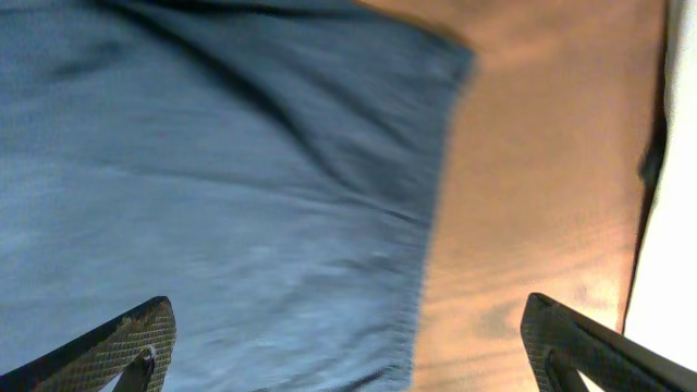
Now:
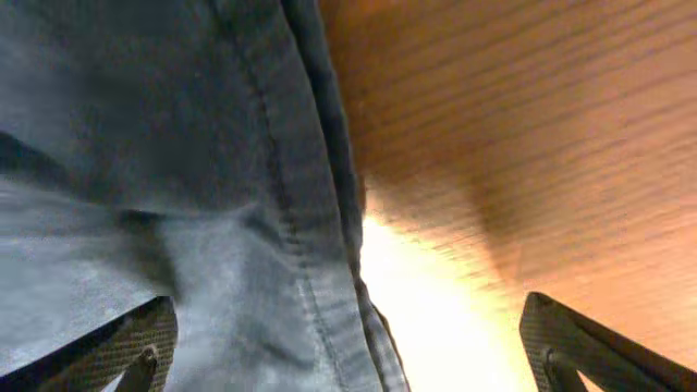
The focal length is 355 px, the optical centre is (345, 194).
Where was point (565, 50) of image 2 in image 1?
[523, 90]
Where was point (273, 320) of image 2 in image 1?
[381, 202]
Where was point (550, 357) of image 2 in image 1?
on the gripper
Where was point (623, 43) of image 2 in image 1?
[542, 91]
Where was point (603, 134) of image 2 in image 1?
[534, 126]
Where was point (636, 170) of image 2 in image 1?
[544, 143]
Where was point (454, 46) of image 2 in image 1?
[485, 82]
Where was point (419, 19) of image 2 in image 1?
[475, 70]
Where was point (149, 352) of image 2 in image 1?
on the gripper
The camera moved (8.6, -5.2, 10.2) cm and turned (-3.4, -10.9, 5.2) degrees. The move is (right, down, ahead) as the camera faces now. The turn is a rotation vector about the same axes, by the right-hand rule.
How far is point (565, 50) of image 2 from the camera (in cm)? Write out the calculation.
In image 1: (523, 90)
Lens distortion: small
With the camera's turn undone = (523, 90) rotated by (3.4, 10.9, -5.2) degrees = (610, 30)
Parallax in x = 610 - 565 = 45 px
Pixels from centre = 610 - 345 = 265 px
Depth = (focal length * move right - pixels from centre * move ahead) / parallax = (355 * 8.6 - 265 * 10.2) / 45 = (3053 - 2703) / 45 = 350 / 45 = 7.8 cm
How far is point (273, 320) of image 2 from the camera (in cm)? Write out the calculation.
In image 1: (381, 202)
Lens distortion: small
With the camera's turn undone = (381, 202) rotated by (3.4, 10.9, -5.2) degrees = (451, 174)
Parallax in x = 451 - 273 = 178 px
Pixels from centre = 451 - 345 = 106 px
Depth = (focal length * move right - pixels from centre * move ahead) / parallax = (355 * 8.6 - 106 * 10.2) / 178 = (3053 - 1081.2) / 178 = 1971.8 / 178 = 11.1 cm
